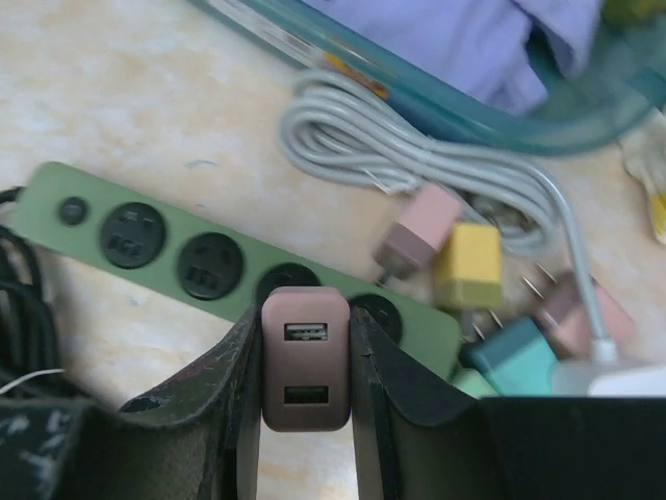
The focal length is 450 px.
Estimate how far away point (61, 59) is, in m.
0.290
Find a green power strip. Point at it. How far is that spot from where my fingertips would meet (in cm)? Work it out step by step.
Where the fingertips would meet: pixel (313, 315), depth: about 14.9 cm
Green power strip: pixel (66, 219), depth: about 23.9 cm
Forward = object depth - fingertip depth = 23.9 - 14.9 = 9.0 cm
Right of the fingertips: about -13.4 cm
Down from the fingertips: about -3.9 cm
Total distance = sqrt(forward^2 + right^2 + down^2) = sqrt(9.0^2 + (-13.4)^2 + (-3.9)^2) = 16.6 cm
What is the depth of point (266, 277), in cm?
23.9
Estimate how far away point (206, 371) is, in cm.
8.9
